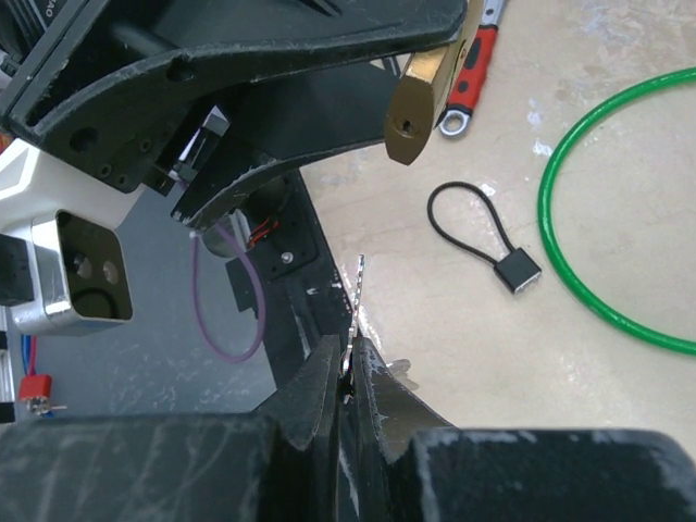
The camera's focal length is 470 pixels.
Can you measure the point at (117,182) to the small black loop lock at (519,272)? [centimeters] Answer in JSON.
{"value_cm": 36.7}

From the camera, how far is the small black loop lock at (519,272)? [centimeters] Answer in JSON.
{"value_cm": 44.0}

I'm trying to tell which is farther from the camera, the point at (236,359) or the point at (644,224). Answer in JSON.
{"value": "point at (236,359)"}

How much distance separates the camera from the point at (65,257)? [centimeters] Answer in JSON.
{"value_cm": 16.6}

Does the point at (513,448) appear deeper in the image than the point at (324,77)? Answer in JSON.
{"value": false}

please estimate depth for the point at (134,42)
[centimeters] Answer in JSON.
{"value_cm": 12.9}

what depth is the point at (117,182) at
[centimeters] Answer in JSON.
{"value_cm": 16.7}

